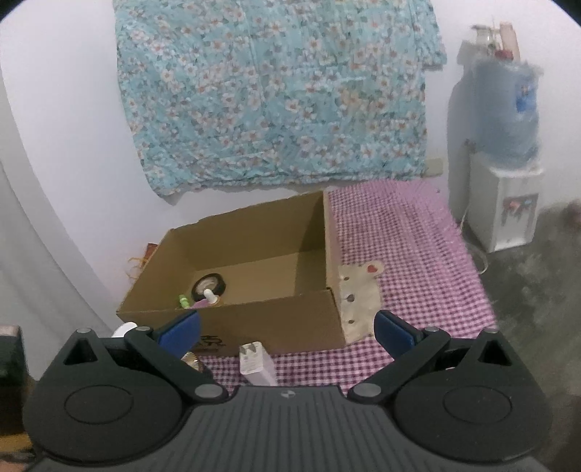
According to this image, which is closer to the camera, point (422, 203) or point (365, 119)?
point (422, 203)

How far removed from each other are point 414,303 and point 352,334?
9.4cm

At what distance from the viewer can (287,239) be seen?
1.552 feet

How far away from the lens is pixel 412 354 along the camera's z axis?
69 millimetres

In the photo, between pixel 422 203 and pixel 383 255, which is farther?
pixel 422 203

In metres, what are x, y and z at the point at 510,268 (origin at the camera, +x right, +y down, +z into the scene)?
(0.887, 0.089, 0.805)

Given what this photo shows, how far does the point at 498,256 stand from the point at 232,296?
1054 mm

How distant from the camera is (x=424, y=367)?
0.210ft

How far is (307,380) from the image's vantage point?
0.292 meters

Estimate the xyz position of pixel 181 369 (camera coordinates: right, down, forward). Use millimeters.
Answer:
(-28, 33, 63)

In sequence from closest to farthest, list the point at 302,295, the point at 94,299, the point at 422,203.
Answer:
the point at 302,295 < the point at 422,203 < the point at 94,299

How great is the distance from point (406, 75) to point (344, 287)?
2.769 feet

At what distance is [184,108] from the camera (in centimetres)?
94.8

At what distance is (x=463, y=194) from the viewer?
40.11 inches

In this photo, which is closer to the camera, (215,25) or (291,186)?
(215,25)

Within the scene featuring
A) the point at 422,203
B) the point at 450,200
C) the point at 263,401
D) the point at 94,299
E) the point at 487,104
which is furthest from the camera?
the point at 450,200

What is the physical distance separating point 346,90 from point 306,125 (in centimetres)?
20.3

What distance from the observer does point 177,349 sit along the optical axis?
0.098 metres

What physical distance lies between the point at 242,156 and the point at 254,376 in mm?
945

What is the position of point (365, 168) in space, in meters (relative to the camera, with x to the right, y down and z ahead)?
(0.307, -0.306, 1.014)

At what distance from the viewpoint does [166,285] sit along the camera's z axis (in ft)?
1.458

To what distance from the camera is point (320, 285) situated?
407 mm

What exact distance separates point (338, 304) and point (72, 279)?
1.112m
